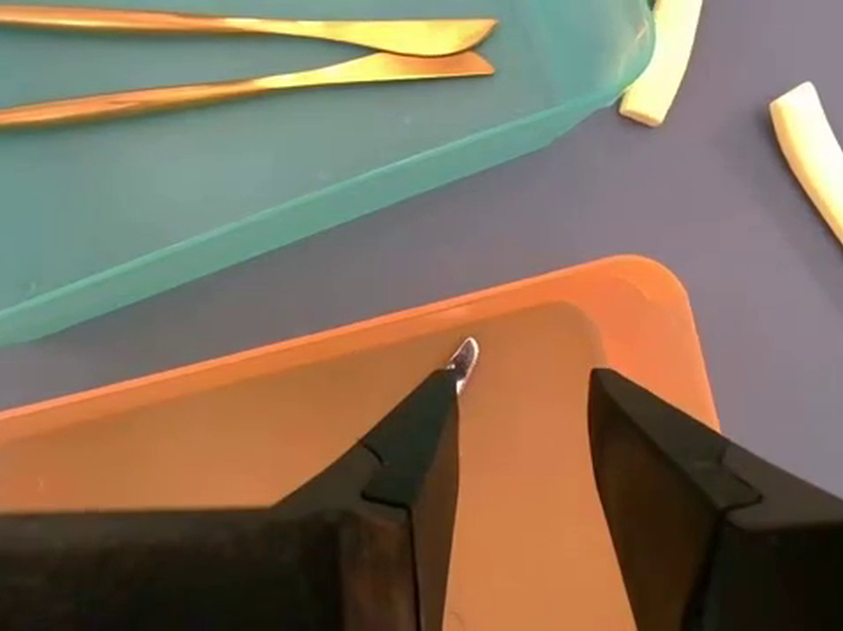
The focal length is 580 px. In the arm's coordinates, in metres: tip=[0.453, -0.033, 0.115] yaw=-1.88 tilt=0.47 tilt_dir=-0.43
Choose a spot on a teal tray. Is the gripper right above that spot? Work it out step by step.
Teal tray: at (64, 219)
Where the gripper would land: (472, 392)
Error right in the picture ≈ -0.154 m
Error up in the picture ≈ 0.063 m
Picture right, in the arm's axes = (cos(yaw), sin(yaw)) = (cos(-1.88), sin(-1.88)) = (-0.304, -0.953)
Picture up, in the arm's axes = (-sin(yaw), cos(yaw)) = (0.953, -0.304)
Move = error right · picture right + error up · picture up = -0.154 · (-0.304, -0.953) + 0.063 · (0.953, -0.304) = (0.107, 0.128) m
Goal = tip + move = (0.453, -0.033) + (0.107, 0.128) = (0.560, 0.095) m
Distance to move = √(0.107² + 0.128²) = 0.167 m
Lined up (within 0.02 m)? 0.167 ≥ 0.02, so no
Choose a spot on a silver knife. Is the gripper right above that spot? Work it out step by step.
Silver knife: at (808, 143)
Where the gripper would land: (472, 392)
Error right in the picture ≈ 0.136 m
Error up in the picture ≈ 0.100 m
Picture right, in the arm's axes = (cos(yaw), sin(yaw)) = (cos(-1.88), sin(-1.88)) = (-0.304, -0.953)
Picture up, in the arm's axes = (-sin(yaw), cos(yaw)) = (0.953, -0.304)
Move = error right · picture right + error up · picture up = 0.136 · (-0.304, -0.953) + 0.100 · (0.953, -0.304) = (0.054, -0.160) m
Goal = tip + move = (0.453, -0.033) + (0.054, -0.160) = (0.507, -0.193) m
Distance to move = √(0.054² + (-0.160)²) = 0.169 m
Lined up (within 0.02 m)? 0.169 ≥ 0.02, so no
